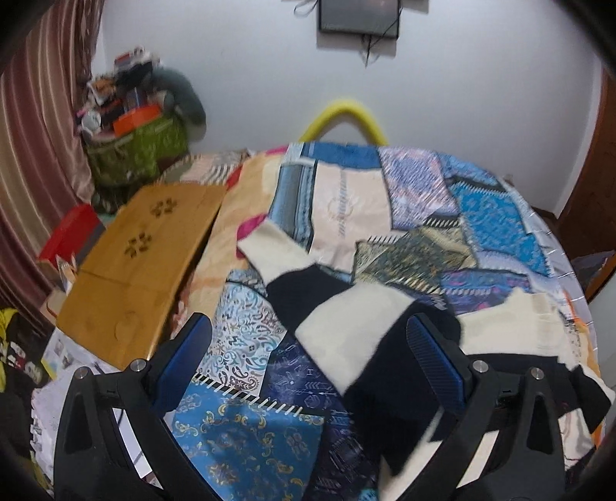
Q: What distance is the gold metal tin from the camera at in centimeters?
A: not in this picture
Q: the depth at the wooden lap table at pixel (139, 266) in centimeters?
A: 40.3
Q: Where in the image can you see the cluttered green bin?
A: (135, 150)
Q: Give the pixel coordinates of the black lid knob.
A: not in the image
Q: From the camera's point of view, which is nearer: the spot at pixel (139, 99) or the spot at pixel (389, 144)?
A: spot at pixel (139, 99)
